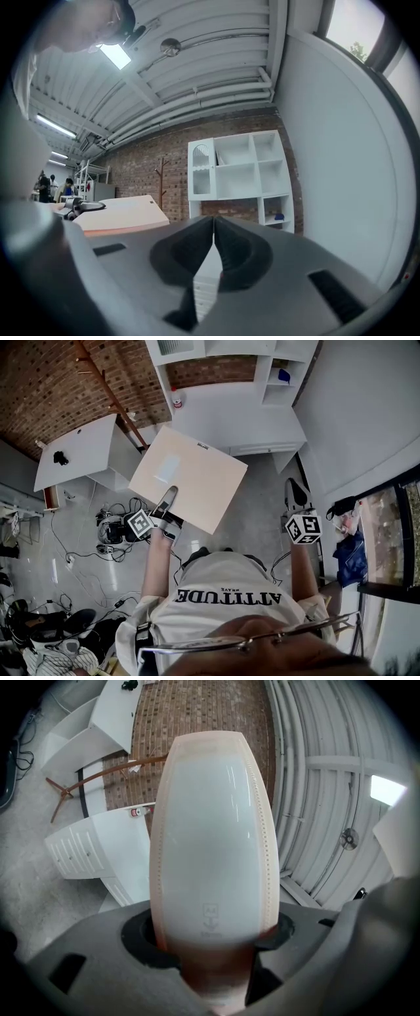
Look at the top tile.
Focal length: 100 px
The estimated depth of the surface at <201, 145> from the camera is 1.05 metres.
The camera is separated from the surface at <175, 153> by 1.50 metres.
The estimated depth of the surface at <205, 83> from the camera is 1.27 metres.
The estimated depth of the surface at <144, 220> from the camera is 0.16 metres.
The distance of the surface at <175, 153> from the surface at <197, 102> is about 0.83 metres.
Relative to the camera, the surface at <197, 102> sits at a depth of 1.26 metres.
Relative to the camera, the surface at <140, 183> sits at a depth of 1.56 metres.
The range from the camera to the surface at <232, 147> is 1.21 metres.
